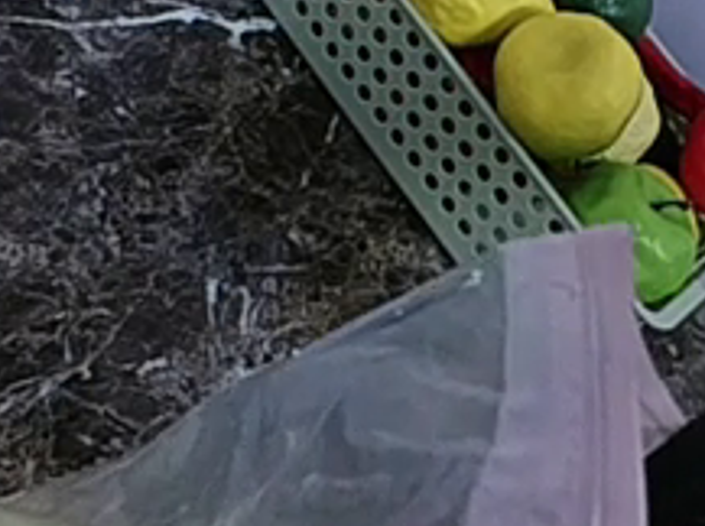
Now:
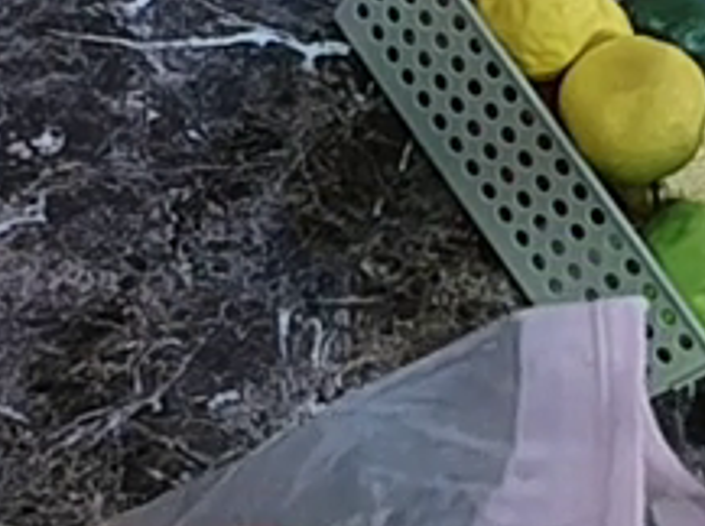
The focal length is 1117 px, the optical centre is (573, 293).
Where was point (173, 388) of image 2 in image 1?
[102, 356]
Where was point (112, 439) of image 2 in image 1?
[42, 407]
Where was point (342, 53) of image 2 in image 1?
[269, 29]
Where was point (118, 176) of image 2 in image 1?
[46, 153]
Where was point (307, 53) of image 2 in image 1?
[233, 30]
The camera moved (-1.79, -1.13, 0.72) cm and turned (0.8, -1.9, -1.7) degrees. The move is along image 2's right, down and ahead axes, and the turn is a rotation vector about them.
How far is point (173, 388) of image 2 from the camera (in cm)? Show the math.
In image 1: (102, 356)
Lens distortion: too large to triangulate
Depth ≈ 41.6 cm
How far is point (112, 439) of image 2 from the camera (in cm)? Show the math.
In image 1: (42, 407)
Lens distortion: too large to triangulate
Depth ≈ 38.7 cm
